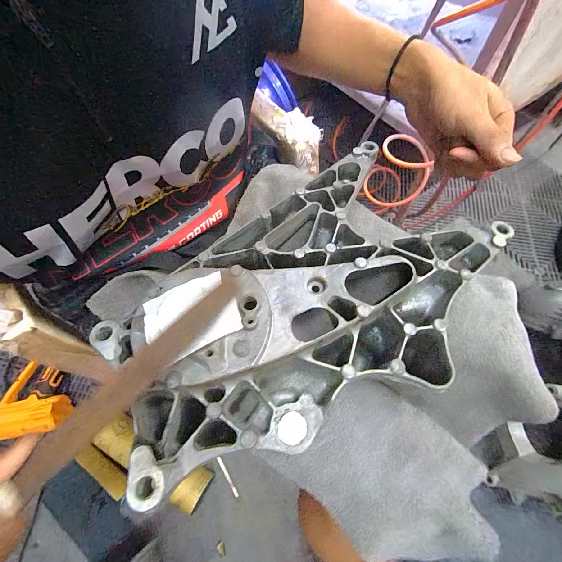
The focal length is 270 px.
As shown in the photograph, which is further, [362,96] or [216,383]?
[362,96]

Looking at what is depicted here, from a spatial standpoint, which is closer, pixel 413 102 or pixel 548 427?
pixel 413 102

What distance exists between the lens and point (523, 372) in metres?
0.244

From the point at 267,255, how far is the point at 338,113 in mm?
608

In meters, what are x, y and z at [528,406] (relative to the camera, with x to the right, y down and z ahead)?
(0.222, 0.113, 0.243)

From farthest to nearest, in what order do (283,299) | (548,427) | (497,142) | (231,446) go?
(548,427) → (497,142) → (283,299) → (231,446)

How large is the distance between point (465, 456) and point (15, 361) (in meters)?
0.981

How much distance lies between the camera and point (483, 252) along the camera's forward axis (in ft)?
0.866

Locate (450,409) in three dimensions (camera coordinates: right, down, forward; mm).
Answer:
(177, 134, 282)

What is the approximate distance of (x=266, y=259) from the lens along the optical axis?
0.255 metres

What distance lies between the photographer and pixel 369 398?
228 millimetres

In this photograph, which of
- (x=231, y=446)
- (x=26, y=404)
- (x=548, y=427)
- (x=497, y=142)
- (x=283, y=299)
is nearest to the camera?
(x=231, y=446)

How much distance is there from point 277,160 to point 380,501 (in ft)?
1.256

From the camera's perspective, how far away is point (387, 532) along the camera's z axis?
0.188 meters

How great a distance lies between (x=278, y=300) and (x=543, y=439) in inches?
26.54

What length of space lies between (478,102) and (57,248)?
38.7 cm

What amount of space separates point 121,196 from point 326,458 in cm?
27.5

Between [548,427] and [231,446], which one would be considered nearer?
[231,446]

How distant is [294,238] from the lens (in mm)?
319

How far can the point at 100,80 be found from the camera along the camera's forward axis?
0.620 ft

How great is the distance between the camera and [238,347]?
0.651ft

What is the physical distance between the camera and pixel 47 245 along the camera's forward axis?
211 millimetres

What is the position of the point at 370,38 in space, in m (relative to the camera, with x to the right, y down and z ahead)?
(0.096, -0.258, 0.288)
